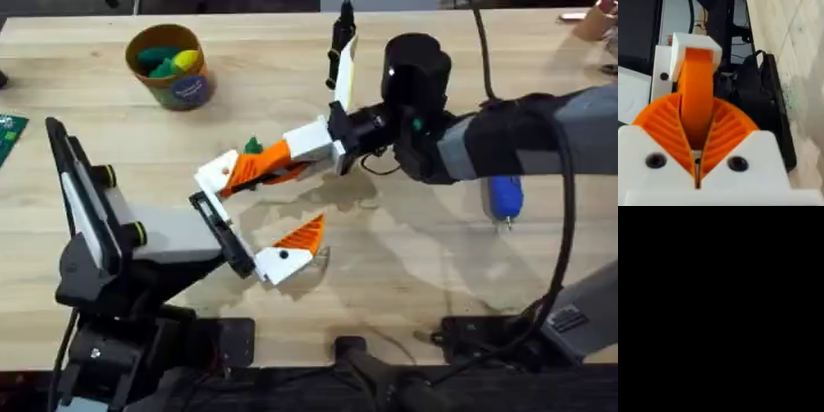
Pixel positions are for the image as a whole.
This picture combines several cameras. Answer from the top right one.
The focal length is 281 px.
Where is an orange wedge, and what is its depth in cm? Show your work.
Position in the image: (696, 90)
Endpoints: (694, 149), (696, 48)
Size in the image = √((696 − 694)² + (149 − 48)²) = 101 px
Physical size ≈ 5.6 cm
Depth = focal length × physical size ÷ size in the image = 281 × 5.6 ÷ 101 = 15.6 cm
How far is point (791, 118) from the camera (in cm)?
39.9
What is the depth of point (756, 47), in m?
0.570
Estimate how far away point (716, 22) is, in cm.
95.2
